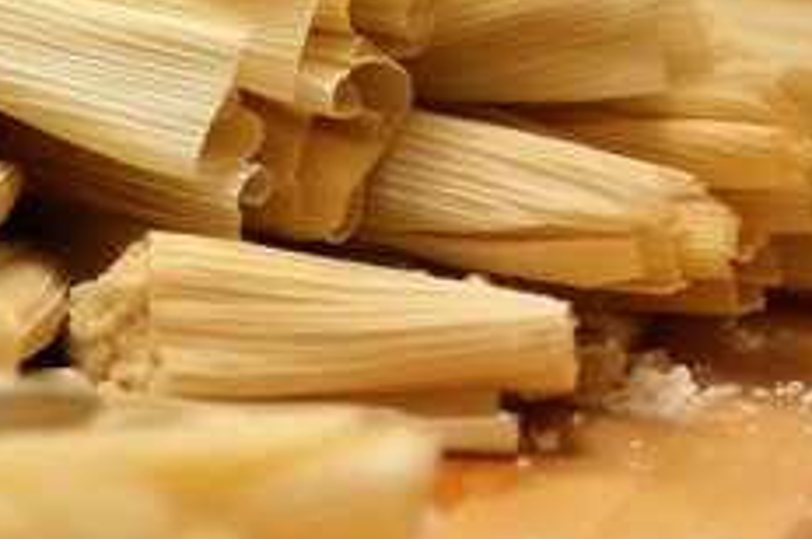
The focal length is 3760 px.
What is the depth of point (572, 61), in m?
1.172
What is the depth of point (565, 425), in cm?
111.1
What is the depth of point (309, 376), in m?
1.081
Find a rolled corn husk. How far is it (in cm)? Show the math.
Location: (306, 327)
Edges: (71, 309), (568, 341)
Size in pixels = √((568 - 71)² + (341 - 309)²) = 498 px
Actual size ≈ 14.4 cm
Depth = focal length · actual size / size in pixels = 3760 · 14.4 / 498 = 108.7 cm
